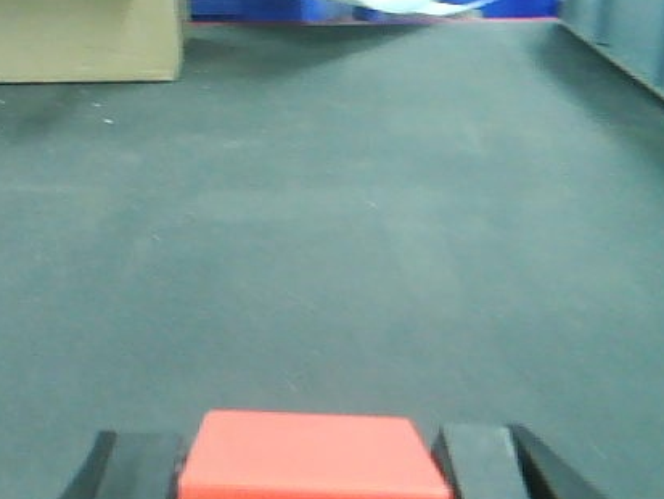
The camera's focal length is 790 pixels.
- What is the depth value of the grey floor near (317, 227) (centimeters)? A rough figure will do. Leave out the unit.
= 76
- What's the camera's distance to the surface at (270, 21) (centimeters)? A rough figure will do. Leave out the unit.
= 144
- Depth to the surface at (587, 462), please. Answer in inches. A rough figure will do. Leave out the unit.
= 19
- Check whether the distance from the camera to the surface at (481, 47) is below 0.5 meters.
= No
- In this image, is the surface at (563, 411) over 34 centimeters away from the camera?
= Yes
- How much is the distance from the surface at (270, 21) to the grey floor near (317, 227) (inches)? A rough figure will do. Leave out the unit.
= 31
